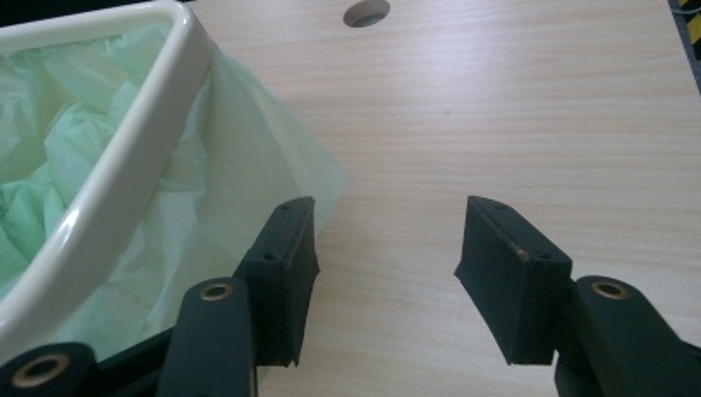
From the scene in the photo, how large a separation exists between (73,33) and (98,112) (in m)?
0.040

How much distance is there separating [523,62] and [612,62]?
60 millimetres

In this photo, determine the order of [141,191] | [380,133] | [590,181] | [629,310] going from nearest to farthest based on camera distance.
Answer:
[629,310]
[141,191]
[590,181]
[380,133]

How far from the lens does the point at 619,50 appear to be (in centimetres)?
27.0

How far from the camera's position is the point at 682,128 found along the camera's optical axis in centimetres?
22.4

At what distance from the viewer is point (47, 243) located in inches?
4.03

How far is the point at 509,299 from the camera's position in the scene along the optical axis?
0.248 feet

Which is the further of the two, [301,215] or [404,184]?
[404,184]

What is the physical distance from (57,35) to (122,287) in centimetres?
15.0

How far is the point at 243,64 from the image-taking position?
0.395 meters

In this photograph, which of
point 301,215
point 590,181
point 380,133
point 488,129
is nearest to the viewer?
point 301,215

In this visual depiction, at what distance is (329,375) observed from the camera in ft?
0.672

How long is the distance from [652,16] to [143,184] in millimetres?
362

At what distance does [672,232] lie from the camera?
195 millimetres

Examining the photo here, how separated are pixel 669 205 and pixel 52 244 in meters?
0.276

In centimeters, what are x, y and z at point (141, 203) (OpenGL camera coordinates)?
(-7.0, -0.2, -12.6)

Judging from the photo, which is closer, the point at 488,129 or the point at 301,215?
the point at 301,215

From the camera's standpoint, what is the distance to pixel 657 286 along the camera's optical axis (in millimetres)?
184

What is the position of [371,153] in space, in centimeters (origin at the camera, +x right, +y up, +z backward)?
(1.6, 3.3, -28.1)

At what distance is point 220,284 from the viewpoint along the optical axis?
70 mm

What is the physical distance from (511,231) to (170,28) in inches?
6.42

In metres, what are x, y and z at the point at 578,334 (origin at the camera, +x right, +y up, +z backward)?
(0.039, -0.024, -0.064)

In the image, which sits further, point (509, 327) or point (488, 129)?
point (488, 129)
